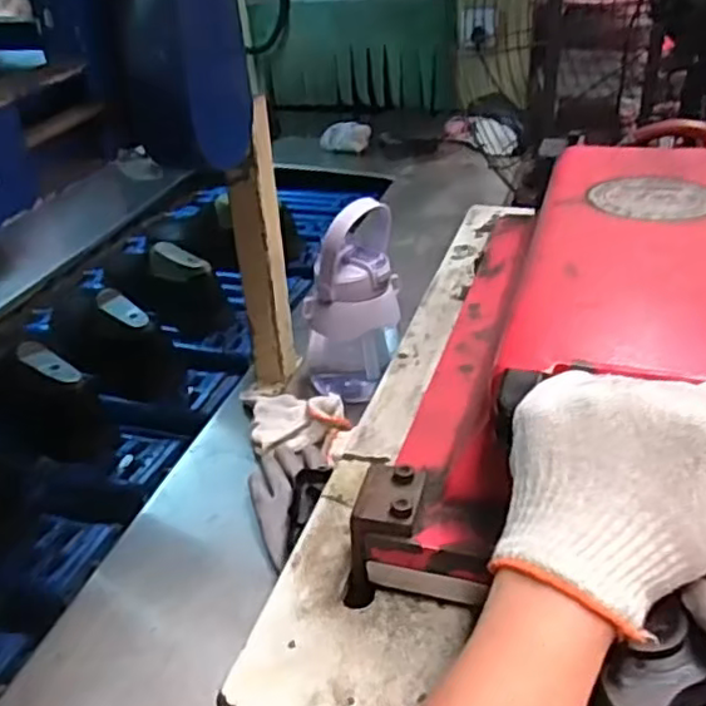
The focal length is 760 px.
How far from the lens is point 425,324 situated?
0.729 metres

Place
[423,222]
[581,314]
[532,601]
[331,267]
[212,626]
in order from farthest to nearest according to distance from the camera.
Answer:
[423,222], [331,267], [212,626], [581,314], [532,601]

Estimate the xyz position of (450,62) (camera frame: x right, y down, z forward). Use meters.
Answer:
(0.251, -0.748, 1.959)

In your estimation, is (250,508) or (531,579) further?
(250,508)

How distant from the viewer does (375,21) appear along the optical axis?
6.439 ft

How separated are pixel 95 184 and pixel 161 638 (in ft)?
5.109

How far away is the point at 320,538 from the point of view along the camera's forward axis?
497 mm

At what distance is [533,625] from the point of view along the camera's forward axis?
30.1cm

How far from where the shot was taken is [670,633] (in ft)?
1.089

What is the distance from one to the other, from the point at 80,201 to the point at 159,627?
4.786ft

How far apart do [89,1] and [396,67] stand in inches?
62.17

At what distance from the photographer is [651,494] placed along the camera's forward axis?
0.320 m

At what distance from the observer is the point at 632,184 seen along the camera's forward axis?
2.091 ft

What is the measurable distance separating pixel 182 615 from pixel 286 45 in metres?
1.777

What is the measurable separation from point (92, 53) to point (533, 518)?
1.524ft

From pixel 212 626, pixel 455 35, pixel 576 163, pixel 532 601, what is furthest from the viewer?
pixel 455 35

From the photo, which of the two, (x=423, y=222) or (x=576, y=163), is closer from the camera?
(x=576, y=163)

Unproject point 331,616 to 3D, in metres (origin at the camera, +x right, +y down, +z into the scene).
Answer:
(-0.012, 0.153, 0.440)

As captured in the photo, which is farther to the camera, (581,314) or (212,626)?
(212,626)

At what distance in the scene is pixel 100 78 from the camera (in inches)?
22.62

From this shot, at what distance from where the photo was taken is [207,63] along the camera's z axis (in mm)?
615

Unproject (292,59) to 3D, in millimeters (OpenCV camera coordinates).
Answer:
(-164, -798, 2062)

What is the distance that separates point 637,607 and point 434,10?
1860mm
